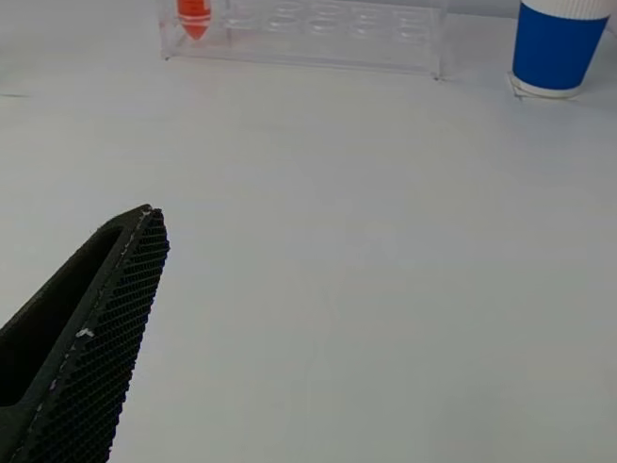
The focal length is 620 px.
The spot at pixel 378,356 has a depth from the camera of 27.6 cm.
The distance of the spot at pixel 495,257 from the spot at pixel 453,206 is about 5.1 cm.
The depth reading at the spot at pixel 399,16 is 61.7 cm.
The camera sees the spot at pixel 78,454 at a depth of 8.8 cm.
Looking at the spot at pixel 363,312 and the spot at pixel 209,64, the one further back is the spot at pixel 209,64.
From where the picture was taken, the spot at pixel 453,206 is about 37.0 cm away.
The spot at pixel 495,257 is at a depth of 33.2 cm.
